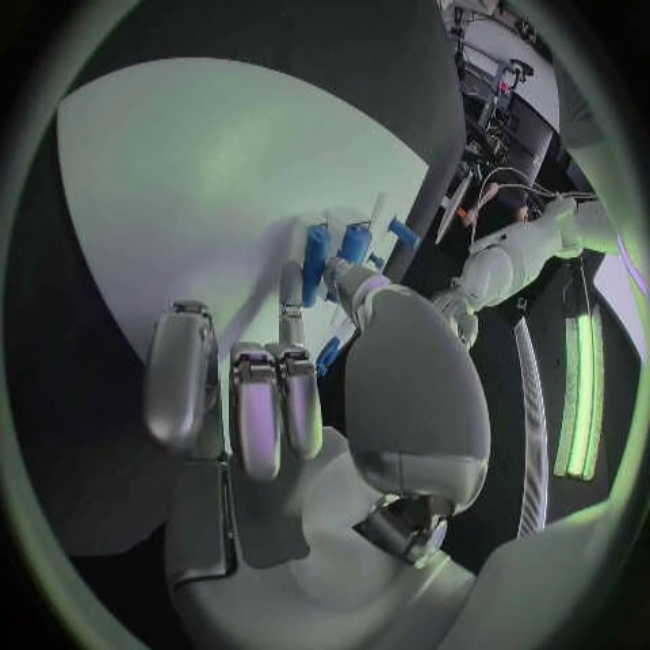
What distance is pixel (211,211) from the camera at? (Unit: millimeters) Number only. 71
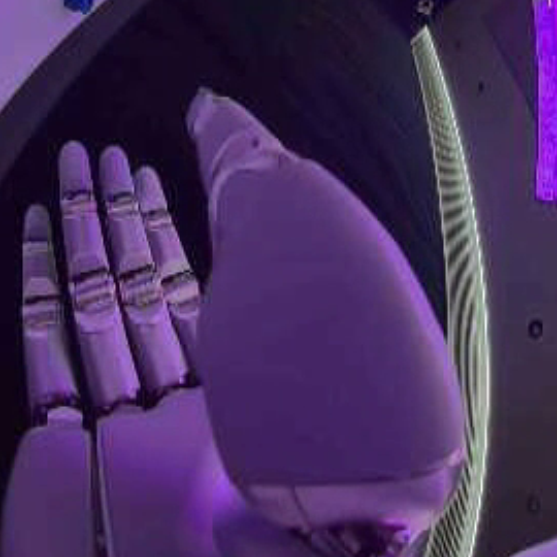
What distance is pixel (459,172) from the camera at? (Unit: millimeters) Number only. 1912
